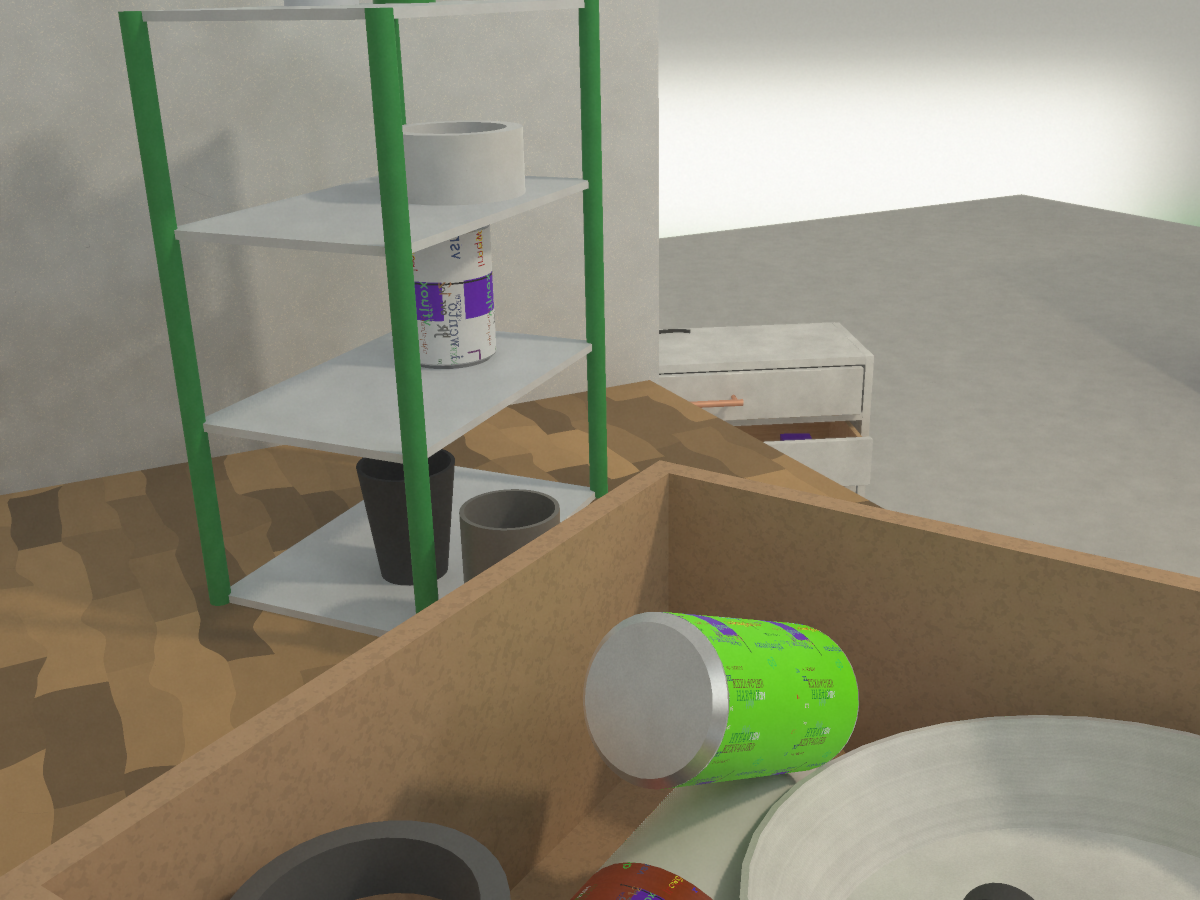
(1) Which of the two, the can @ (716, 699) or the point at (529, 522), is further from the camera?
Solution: My answer is the point at (529, 522).
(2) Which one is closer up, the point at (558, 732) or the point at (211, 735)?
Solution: The closer one is the point at (558, 732).
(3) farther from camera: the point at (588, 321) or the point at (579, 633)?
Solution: The more distant is the point at (588, 321).
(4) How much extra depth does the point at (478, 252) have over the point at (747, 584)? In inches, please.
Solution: 10.6in, approximately.
